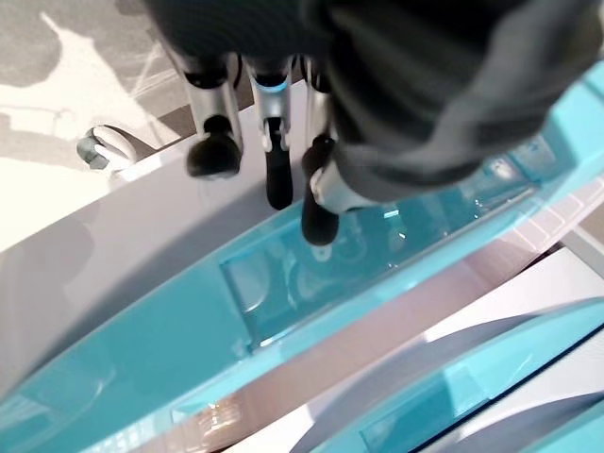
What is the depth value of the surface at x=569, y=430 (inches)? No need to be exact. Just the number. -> 7
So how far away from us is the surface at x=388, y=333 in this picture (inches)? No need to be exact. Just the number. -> 9
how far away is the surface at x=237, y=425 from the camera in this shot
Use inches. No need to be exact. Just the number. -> 9
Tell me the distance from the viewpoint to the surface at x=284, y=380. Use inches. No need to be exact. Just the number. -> 9
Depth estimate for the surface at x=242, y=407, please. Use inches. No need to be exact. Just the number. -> 9
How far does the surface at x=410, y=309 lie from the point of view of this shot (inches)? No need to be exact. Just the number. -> 10
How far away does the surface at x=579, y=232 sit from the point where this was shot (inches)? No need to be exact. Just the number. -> 10
